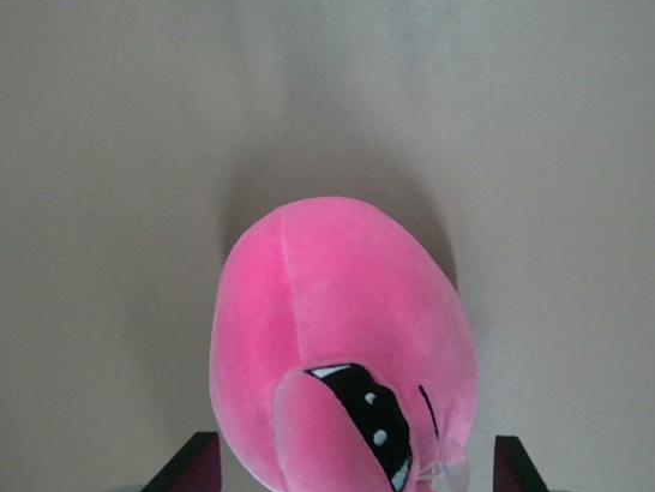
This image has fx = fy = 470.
Q: in the gripper's own frame, how should the end effector translate to align with the pink toy (m)?
Answer:
left 0.007 meters / up 0.028 meters
In the approach direction, what's the distance between the fingertips and the pink toy (m)?
Answer:
0.026 meters
